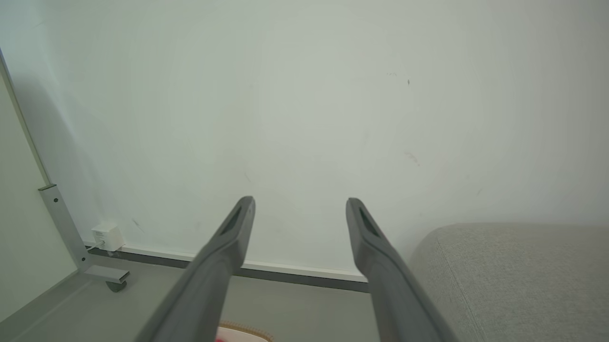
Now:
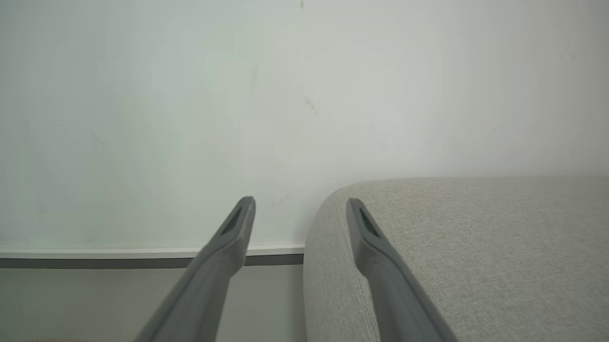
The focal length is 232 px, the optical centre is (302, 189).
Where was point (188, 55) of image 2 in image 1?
[320, 125]
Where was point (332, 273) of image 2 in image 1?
[440, 297]
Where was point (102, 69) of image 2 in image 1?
[262, 135]
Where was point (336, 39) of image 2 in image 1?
[437, 106]
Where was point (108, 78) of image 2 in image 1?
[265, 141]
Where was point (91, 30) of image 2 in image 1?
[259, 111]
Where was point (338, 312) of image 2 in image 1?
[448, 325]
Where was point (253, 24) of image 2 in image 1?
[370, 101]
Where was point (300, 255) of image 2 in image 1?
hidden
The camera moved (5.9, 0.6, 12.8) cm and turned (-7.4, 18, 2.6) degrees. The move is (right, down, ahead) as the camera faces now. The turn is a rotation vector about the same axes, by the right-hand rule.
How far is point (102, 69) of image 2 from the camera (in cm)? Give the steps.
Match in image 1: (262, 135)
Lens distortion: too large to triangulate
Estimated depth ~ 38.8 cm
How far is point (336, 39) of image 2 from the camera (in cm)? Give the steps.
Match in image 1: (437, 106)
Lens distortion: small
Corrected for the turn = (437, 106) rotated by (7.4, -18, -2.6) degrees = (352, 78)
Disparity in y = 78 - 39 = 39 px
Pixels from centre = 78 - 189 = -111 px
Depth = (focal length * move down - pixels from centre * move ahead) / disparity = (232 * 0.6 - (-111) * 12.8) / 39 = (139.2 - (-1420.8)) / 39 = 1560 / 39 = 40.0 cm
